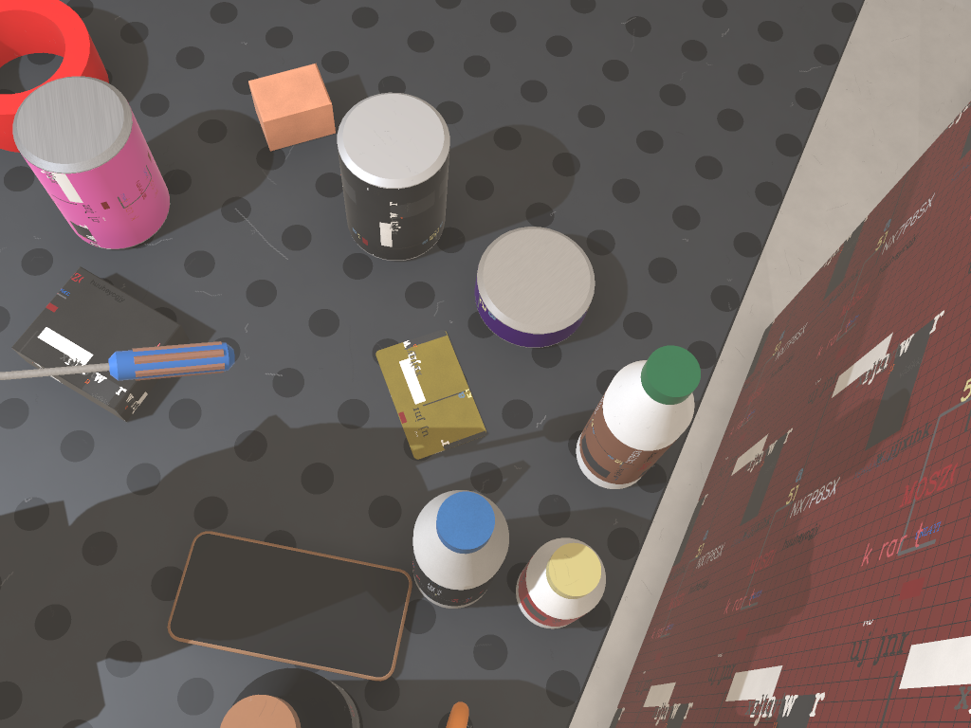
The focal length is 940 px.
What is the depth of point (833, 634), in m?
0.637
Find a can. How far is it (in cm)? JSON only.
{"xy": [534, 286], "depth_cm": 66.4}
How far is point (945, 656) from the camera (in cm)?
48.3
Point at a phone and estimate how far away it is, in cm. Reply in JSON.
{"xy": [291, 606], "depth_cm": 60.0}
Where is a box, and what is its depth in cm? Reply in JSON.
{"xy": [93, 336], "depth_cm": 63.4}
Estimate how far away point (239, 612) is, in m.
0.596
